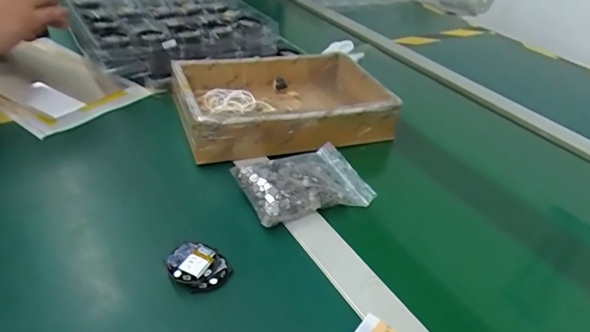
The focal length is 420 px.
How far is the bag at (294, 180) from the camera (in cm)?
46.4
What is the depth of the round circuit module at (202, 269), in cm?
37.3
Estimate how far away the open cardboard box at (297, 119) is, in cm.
59.5
